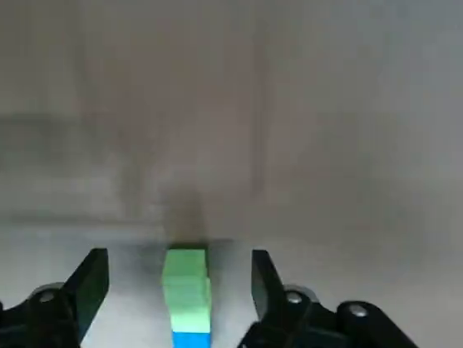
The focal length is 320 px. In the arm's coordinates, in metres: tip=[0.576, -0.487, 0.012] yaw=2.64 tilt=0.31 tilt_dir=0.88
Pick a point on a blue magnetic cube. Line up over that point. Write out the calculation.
Blue magnetic cube: at (195, 339)
Spot straight below the gripper: (181, 260)
Offset right in the image ~ 0.007 m
Offset up in the image ~ -0.048 m
Image right, in the arm's axes = (cos(yaw), sin(yaw)) = (cos(2.64), sin(2.64)) = (-0.877, 0.481)
Image up, in the arm's axes = (-sin(yaw), cos(yaw)) = (-0.481, -0.877)
Move = offset right * image right + offset up * image up = 0.007 * (-0.877, 0.481) + (-0.048) * (-0.481, -0.877) = (0.017, 0.045) m
New position = tip + move = (0.576, -0.487) + (0.017, 0.045) = (0.593, -0.442) m
Distance to move = sqrt(0.017**2 + 0.045**2) = 0.048 m
Lined up before moving (within 0.02 m)? 0.048 >= 0.02, so no
